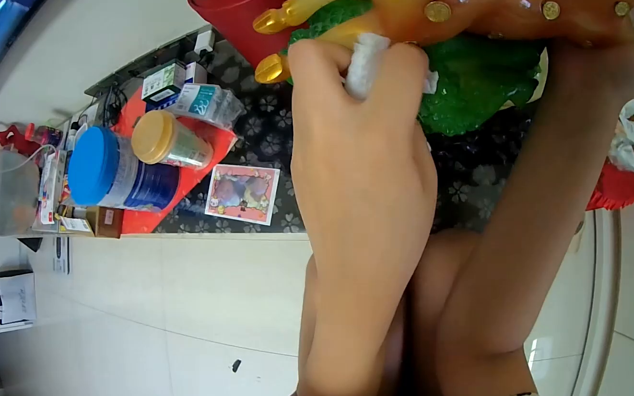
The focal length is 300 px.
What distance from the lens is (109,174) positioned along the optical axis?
349 mm

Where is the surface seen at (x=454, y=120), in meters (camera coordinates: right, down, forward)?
(0.079, -0.047, 0.154)

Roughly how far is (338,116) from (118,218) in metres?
0.60

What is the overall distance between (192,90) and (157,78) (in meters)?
0.11

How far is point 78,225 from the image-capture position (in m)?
0.47

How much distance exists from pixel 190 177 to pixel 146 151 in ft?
0.44

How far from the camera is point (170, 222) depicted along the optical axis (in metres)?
0.50

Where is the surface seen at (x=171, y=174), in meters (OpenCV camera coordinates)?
(-0.252, -0.047, 0.473)

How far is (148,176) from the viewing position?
1.393 ft

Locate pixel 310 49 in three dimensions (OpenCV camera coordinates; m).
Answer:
(-0.002, -0.065, 0.117)

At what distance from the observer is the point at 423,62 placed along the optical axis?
116mm

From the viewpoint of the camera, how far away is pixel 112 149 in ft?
1.16

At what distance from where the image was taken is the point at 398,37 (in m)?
0.12

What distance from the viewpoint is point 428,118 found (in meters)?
0.15

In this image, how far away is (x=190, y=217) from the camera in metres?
0.49

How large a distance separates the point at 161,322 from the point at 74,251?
32.37 inches

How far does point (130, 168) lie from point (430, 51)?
0.42 metres
